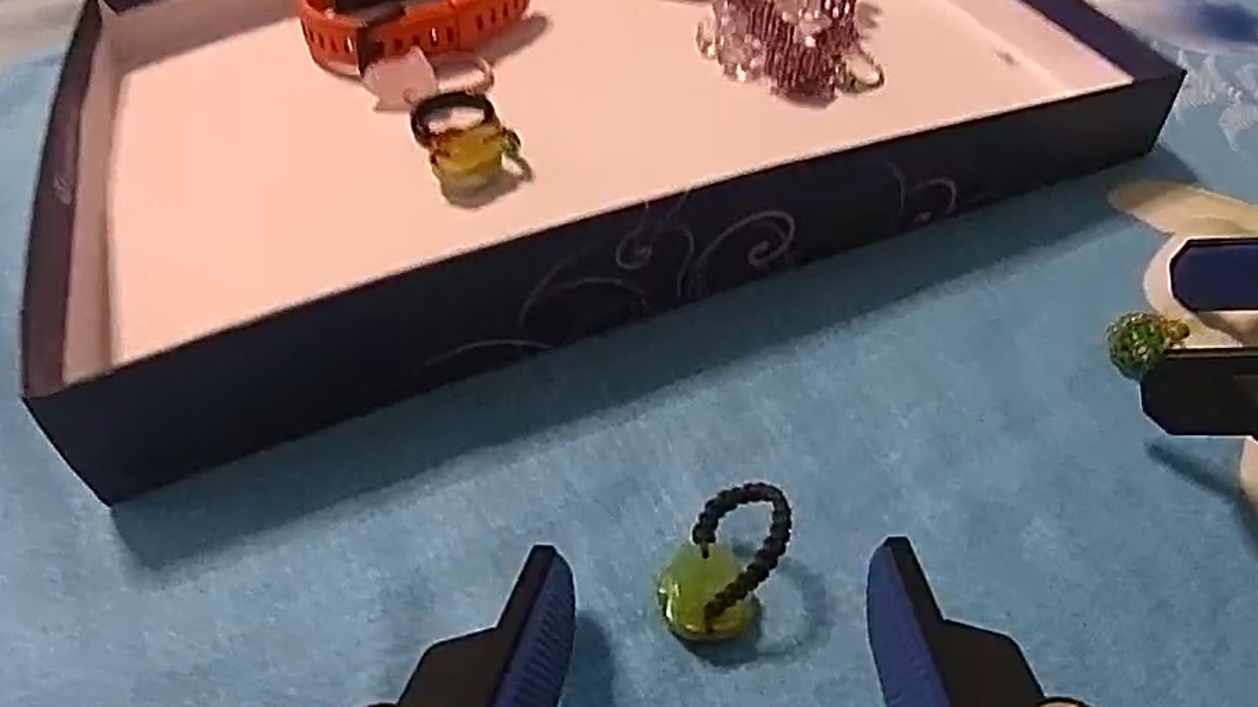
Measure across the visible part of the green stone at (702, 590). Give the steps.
Actual span ≈ 1.6 cm
Edges: (684, 545), (722, 639)
Span in pixels = √((722 - 684)² + (639 - 545)²) = 101 px
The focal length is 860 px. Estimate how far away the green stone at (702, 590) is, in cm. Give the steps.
Depth = focal length × actual span / span in pixels = 860 × 1.6 / 101 = 13.6 cm
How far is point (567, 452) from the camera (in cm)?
15.1
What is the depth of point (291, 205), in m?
0.185
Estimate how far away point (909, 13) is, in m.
0.285
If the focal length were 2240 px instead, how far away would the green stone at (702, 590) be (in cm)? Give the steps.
Depth = focal length × actual span / span in pixels = 2240 × 1.6 / 101 = 35.5 cm
